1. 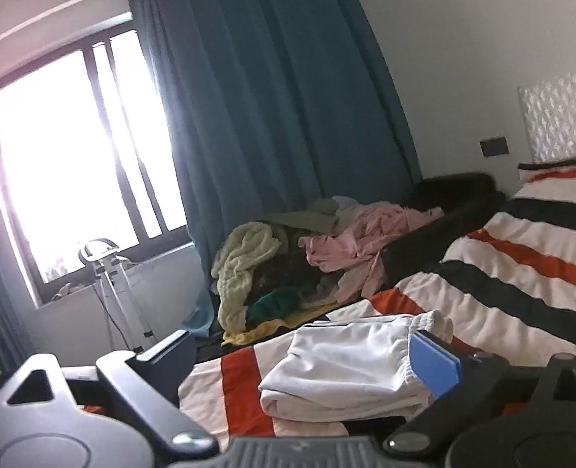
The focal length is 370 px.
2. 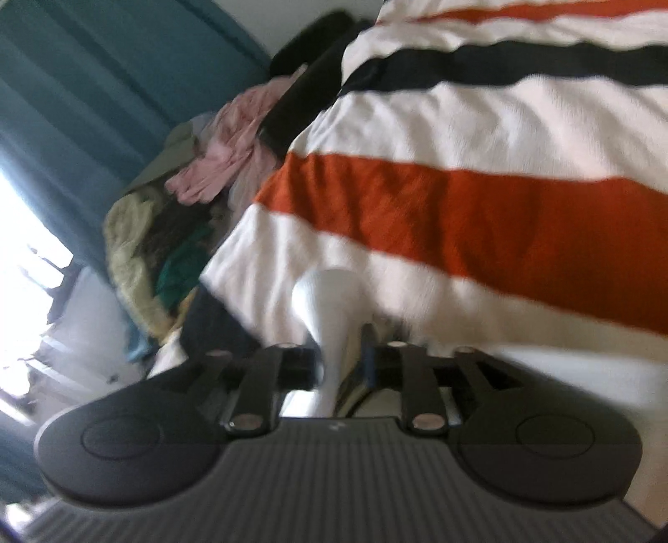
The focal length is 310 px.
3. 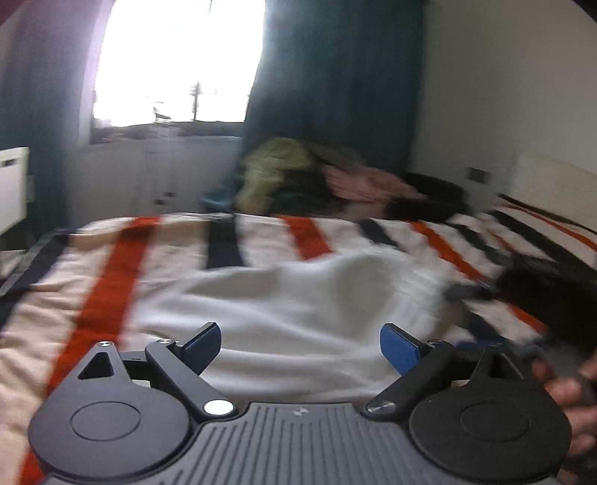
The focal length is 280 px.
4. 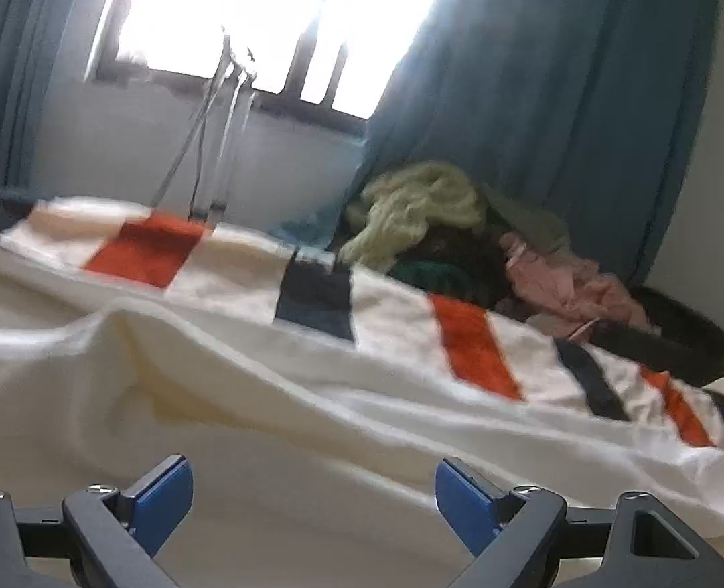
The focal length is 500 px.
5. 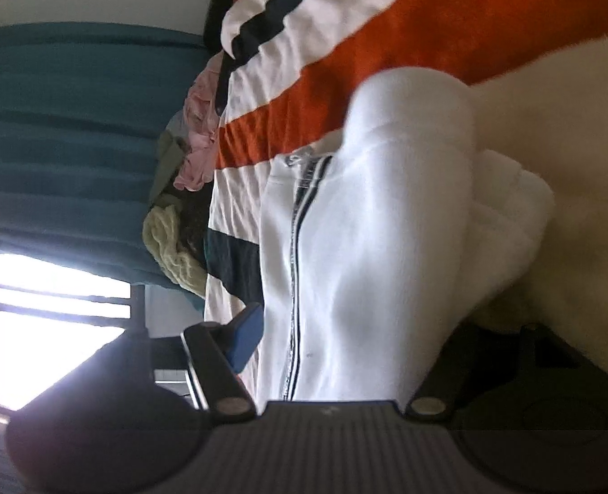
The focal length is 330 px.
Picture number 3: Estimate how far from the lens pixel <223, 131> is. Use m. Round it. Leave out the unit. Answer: 1.6
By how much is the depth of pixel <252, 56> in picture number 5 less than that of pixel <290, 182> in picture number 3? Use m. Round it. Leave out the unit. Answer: 0.9
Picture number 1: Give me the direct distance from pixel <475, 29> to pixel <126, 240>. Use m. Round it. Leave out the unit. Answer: 2.1
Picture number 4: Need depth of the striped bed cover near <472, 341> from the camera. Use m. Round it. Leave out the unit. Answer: 0.7
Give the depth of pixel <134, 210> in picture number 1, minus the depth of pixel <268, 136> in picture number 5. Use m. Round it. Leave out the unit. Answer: 1.6
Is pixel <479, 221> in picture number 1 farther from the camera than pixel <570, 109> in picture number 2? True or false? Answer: true
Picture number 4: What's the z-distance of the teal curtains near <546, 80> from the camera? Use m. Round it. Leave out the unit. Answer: 1.7
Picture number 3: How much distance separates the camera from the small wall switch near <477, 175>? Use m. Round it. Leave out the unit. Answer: 1.5
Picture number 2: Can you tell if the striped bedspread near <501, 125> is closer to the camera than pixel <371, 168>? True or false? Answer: true
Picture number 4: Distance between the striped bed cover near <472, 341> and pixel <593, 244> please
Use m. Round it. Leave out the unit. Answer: 1.6
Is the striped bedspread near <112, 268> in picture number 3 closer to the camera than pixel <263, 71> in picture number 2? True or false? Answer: true
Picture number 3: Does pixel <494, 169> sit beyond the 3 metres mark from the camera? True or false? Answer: false
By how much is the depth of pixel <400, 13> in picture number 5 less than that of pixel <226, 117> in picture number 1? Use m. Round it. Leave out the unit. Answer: 1.8
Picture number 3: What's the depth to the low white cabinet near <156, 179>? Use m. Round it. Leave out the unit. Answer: 1.5
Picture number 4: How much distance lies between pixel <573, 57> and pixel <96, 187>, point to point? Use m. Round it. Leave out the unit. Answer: 1.9
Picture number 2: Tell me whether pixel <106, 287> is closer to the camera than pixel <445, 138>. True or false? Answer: false
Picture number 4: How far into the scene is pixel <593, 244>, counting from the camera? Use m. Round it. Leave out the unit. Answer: 2.0
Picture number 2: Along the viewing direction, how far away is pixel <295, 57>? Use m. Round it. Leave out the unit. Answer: 1.3
